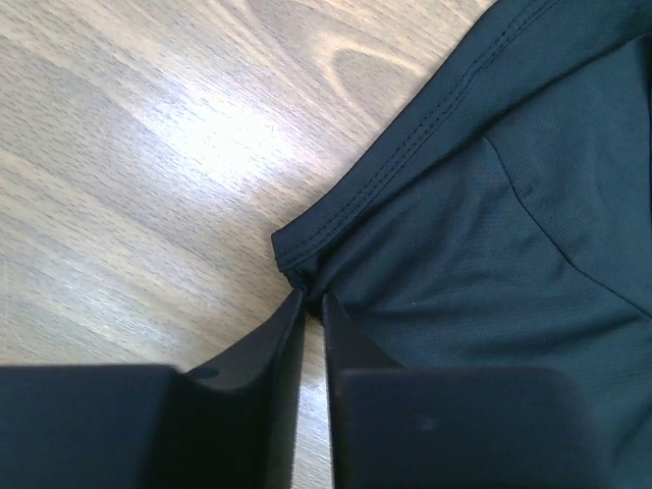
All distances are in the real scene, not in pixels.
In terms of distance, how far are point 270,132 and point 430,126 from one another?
0.06 metres

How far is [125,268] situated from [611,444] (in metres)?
0.22

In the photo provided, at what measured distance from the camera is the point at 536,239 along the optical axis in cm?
16.3

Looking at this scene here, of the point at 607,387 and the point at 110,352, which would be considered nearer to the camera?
the point at 110,352

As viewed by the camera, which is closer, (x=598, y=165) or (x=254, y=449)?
(x=254, y=449)

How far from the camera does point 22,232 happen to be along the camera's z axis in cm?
13.6

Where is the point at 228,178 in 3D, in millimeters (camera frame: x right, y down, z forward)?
(-36, -26, 145)

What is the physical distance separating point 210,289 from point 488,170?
116 mm

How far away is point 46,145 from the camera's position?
5.29 inches

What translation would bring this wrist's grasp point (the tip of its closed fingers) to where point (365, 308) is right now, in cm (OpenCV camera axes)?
(2.1, 0.4, 0.6)

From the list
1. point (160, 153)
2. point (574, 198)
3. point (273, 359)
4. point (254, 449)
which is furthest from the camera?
point (574, 198)

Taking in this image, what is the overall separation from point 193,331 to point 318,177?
7.4 cm

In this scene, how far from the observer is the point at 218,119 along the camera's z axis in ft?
0.47

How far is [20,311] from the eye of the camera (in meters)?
0.14

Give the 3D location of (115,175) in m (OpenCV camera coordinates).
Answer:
(-0.075, -0.026, 0.139)

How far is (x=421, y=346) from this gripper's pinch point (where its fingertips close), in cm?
4.8

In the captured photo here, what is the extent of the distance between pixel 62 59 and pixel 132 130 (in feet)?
0.10

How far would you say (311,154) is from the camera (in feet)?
0.49

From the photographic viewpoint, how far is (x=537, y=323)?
167mm

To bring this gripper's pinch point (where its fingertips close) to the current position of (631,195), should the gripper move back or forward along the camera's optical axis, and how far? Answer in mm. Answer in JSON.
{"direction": "forward", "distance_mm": 19}

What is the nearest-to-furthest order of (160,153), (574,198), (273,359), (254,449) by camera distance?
(254,449), (273,359), (160,153), (574,198)

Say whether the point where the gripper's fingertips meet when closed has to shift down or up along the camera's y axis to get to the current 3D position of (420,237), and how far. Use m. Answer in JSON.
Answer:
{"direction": "up", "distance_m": 0.023}

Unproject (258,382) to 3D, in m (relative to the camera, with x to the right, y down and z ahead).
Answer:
(-0.012, 0.023, 0.068)

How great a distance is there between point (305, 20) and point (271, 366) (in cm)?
12.3

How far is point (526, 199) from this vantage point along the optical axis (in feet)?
0.53

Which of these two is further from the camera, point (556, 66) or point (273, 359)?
point (556, 66)

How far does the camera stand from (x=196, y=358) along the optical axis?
0.15m
